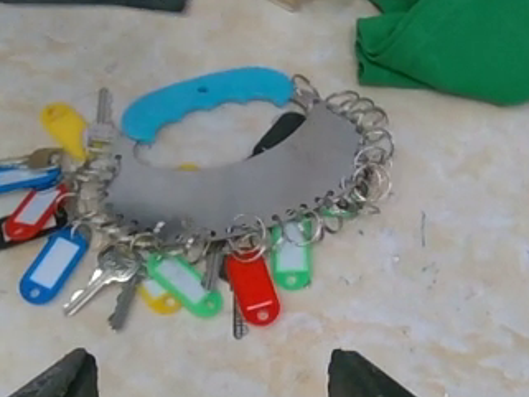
Input: Which direction on screen, down or up, brings the red-tagged key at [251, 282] to the light blue grip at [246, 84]?
Output: Up
Input: Would the robot find the red-tagged key too wide for its fingers, which open to 1.1 centimetres? Reply YES or NO.
Output: YES
